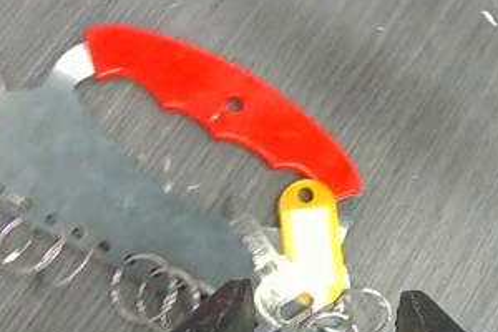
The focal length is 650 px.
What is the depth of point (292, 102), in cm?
26.0
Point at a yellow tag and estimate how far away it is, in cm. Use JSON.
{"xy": [307, 209], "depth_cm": 25.0}
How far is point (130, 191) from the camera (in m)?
0.237
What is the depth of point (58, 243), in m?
0.228
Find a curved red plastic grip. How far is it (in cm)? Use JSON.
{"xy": [193, 82], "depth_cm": 24.5}
